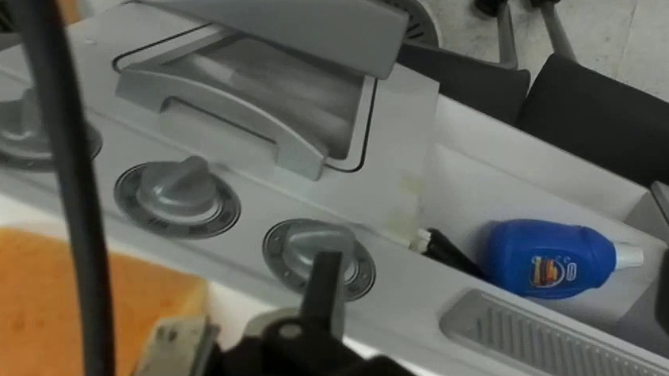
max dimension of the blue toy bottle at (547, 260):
116 mm
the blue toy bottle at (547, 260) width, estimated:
66 mm
